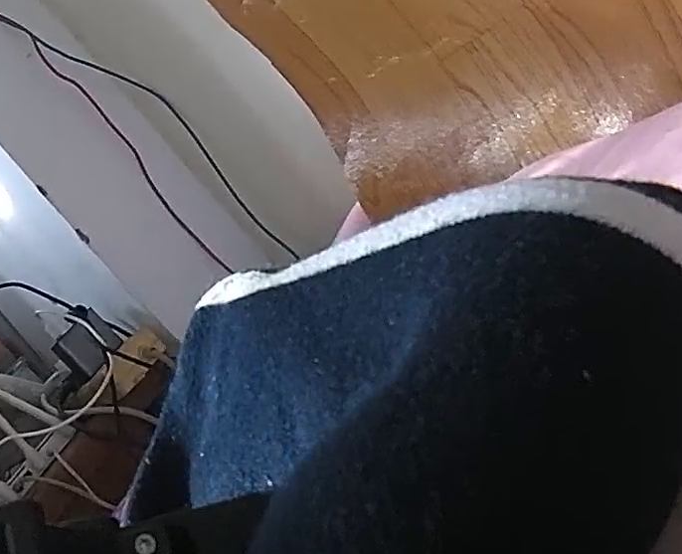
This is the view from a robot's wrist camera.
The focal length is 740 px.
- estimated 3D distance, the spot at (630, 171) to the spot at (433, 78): 8.7 inches
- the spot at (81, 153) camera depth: 28.8 inches
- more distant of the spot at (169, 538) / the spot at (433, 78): the spot at (433, 78)
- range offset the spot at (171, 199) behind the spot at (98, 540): 24.1 inches
